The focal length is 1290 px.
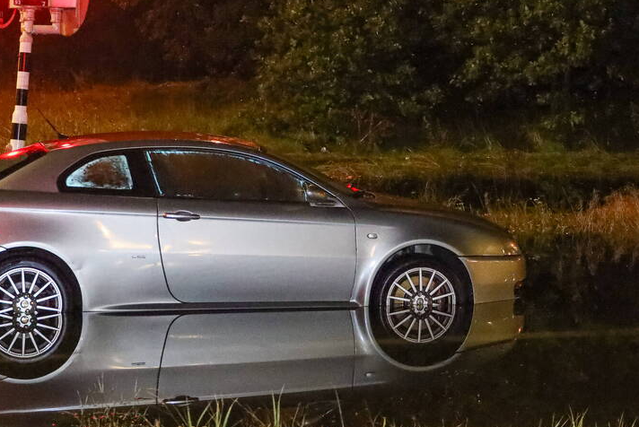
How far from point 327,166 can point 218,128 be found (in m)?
4.84

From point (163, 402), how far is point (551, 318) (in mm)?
3710

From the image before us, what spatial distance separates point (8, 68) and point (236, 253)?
32.7 m

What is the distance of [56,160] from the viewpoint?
29.4ft

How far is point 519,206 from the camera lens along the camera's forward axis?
15313mm

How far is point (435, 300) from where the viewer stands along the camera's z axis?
363 inches

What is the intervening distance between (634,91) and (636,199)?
516 inches

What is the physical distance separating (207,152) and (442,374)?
8.18 feet

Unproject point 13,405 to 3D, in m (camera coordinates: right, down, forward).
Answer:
(-1.61, 1.01, 6.78)

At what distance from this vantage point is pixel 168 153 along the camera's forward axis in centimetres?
925

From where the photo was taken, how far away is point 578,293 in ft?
34.7

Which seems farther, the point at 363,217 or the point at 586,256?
the point at 586,256

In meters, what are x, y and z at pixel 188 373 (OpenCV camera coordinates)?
(-0.76, 0.94, 7.55)

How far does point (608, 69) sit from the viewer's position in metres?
25.2

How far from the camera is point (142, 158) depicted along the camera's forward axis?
9.06 meters

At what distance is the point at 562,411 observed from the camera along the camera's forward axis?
271 inches

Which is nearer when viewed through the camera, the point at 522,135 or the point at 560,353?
the point at 560,353

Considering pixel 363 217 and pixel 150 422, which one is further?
pixel 363 217

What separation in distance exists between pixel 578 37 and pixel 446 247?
1493 cm

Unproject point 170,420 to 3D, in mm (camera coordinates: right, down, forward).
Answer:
(-745, 1038, 6489)

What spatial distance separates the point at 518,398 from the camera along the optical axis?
7103mm

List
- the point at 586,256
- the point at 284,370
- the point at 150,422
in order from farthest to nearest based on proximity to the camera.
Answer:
the point at 586,256
the point at 284,370
the point at 150,422

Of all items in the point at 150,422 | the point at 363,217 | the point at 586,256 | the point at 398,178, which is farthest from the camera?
the point at 398,178
